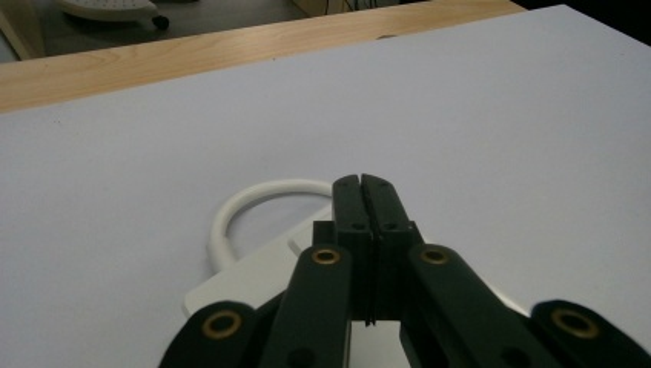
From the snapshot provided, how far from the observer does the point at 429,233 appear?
172mm

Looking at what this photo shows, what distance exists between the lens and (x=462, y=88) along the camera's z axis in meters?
0.264

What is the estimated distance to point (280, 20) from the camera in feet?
5.209

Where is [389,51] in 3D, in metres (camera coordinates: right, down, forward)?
(0.055, -0.115, 0.288)

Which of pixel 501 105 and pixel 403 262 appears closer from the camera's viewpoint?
pixel 403 262

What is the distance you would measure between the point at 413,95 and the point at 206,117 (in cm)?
14.8

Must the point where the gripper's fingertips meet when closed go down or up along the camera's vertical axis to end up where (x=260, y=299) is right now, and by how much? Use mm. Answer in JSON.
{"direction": "down", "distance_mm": 33}

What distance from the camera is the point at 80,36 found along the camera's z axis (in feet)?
4.412

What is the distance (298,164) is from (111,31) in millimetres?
1616

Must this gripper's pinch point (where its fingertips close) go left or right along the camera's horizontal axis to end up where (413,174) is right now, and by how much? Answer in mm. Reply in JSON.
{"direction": "right", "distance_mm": 43}

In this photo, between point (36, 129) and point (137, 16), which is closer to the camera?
point (36, 129)

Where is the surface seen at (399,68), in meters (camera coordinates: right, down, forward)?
(0.061, -0.095, 0.272)

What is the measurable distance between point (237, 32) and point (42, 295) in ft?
0.882

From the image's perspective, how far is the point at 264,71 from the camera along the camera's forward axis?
0.813ft

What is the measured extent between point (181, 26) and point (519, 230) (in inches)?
64.97

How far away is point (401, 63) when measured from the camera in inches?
10.90

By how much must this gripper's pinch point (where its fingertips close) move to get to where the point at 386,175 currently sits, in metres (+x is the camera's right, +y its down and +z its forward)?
(0.026, -0.013, 0.082)

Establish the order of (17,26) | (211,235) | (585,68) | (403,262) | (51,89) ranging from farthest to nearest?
1. (17,26)
2. (585,68)
3. (51,89)
4. (211,235)
5. (403,262)

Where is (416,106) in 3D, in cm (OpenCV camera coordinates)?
(6.6, -5.6, 24.1)

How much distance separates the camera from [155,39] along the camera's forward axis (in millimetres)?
1384

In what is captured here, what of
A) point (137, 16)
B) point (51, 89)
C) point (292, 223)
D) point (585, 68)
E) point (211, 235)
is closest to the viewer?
point (211, 235)

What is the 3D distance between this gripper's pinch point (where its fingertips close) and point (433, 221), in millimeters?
81

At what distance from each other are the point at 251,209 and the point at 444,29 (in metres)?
0.278

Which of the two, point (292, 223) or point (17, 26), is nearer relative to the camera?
point (292, 223)

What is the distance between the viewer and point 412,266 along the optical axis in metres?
0.069

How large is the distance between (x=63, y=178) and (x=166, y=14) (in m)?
1.675

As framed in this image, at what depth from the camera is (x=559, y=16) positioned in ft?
1.273
